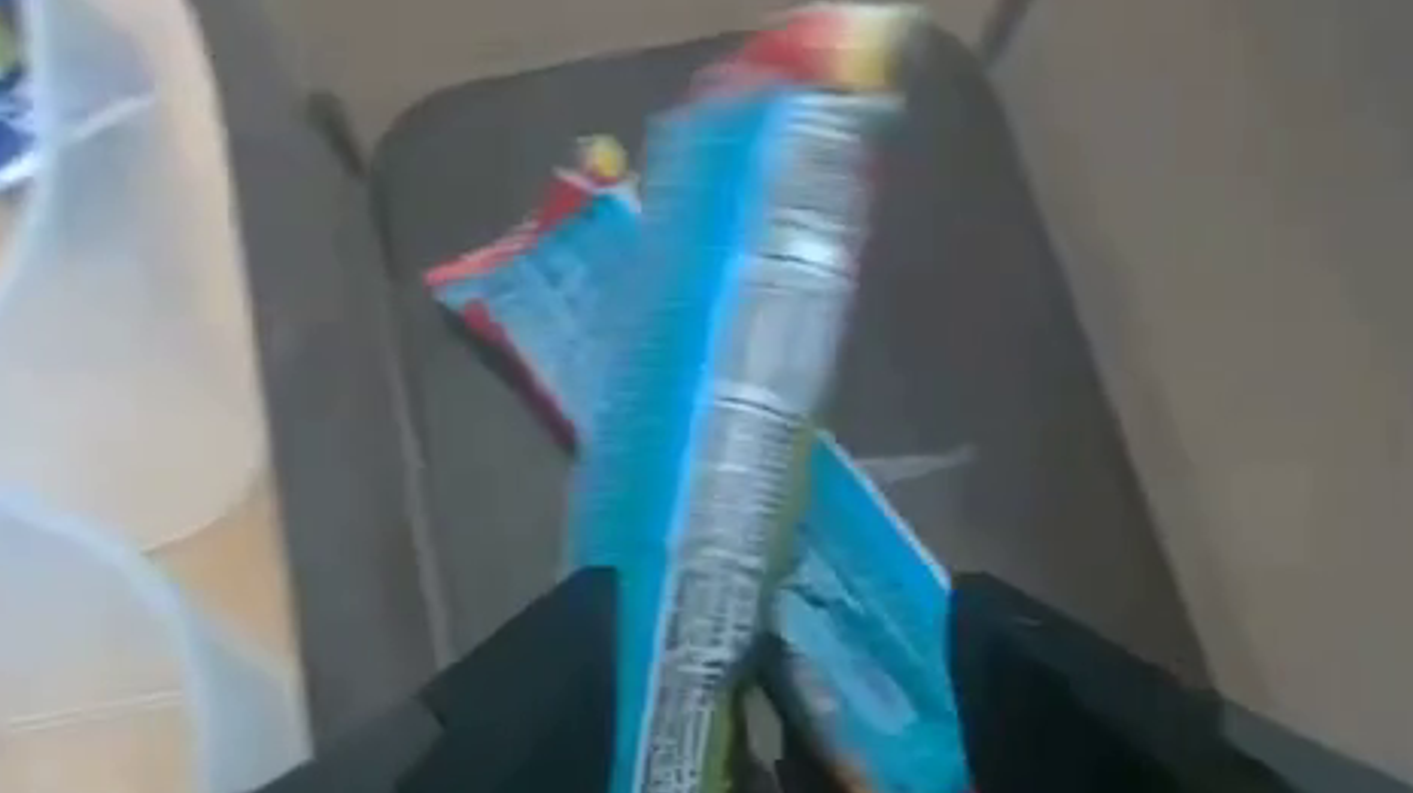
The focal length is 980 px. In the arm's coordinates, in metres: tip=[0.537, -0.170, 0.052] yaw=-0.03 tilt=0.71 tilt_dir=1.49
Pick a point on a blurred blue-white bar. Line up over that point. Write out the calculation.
Blurred blue-white bar: pixel (736, 451)
Where the gripper would land: (753, 692)
Error right in the image ≈ -0.006 m
Error up in the image ≈ 0.021 m
Image right, in the arm's axes = (cos(yaw), sin(yaw)) = (cos(-0.03), sin(-0.03)) = (1.000, -0.030)
Image up, in the arm's axes = (-sin(yaw), cos(yaw)) = (0.030, 1.000)
Move = error right × image right + error up × image up = -0.006 × (1.000, -0.030) + 0.021 × (0.030, 1.000) = (-0.005, 0.021) m
Target = tip + move = (0.537, -0.170) + (-0.005, 0.021) = (0.532, -0.149) m
Distance to move = √((-0.005)² + 0.021²) = 0.022 m
Already lined up (within 0.02 m)? 0.022 ≥ 0.02, so no
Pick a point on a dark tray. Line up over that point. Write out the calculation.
Dark tray: pixel (979, 360)
Where the gripper would land: (753, 692)
Error right in the image ≈ 0.044 m
Error up in the image ≈ 0.062 m
Image right, in the arm's axes = (cos(yaw), sin(yaw)) = (cos(-0.03), sin(-0.03)) = (1.000, -0.030)
Image up, in the arm's axes = (-sin(yaw), cos(yaw)) = (0.030, 1.000)
Move = error right × image right + error up × image up = 0.044 × (1.000, -0.030) + 0.062 × (0.030, 1.000) = (0.046, 0.061) m
Target = tip + move = (0.537, -0.170) + (0.046, 0.061) = (0.583, -0.109) m
Distance to move = √(0.046² + 0.061²) = 0.076 m
Already lined up (within 0.02 m)? 0.076 ≥ 0.02, so no
